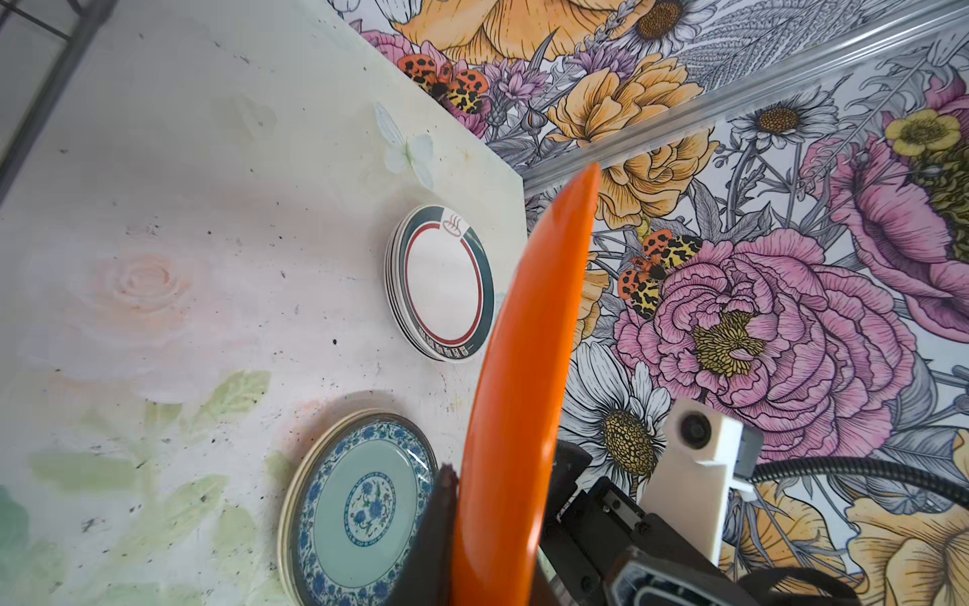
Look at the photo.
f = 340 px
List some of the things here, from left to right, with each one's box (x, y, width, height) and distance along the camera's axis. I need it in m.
blue floral plate: [286, 413, 150, 193], 0.297 m
white plate: [391, 205, 104, 157], 0.418 m

